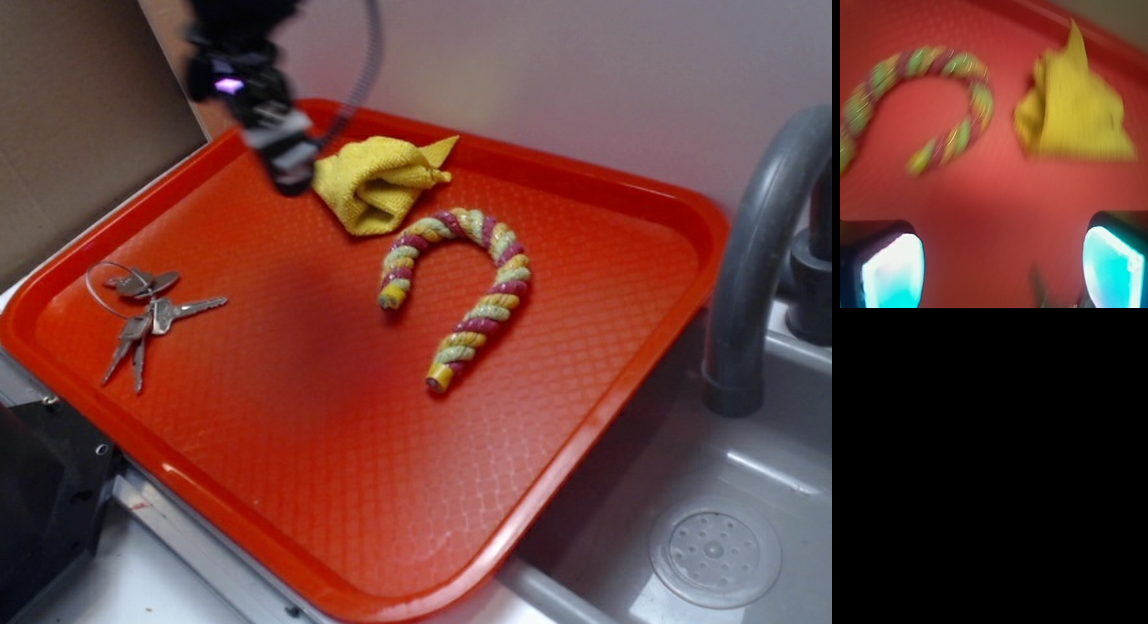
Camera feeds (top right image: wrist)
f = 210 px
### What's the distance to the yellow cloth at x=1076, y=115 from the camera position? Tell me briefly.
Roughly 17.1 centimetres from the viewpoint.

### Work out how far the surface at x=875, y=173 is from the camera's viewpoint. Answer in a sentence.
It's 16.2 centimetres away.

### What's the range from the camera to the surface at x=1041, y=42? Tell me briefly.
About 18.1 centimetres.

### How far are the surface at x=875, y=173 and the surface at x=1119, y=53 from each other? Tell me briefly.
approx 22.8 centimetres

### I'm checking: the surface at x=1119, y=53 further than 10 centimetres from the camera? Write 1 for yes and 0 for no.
1

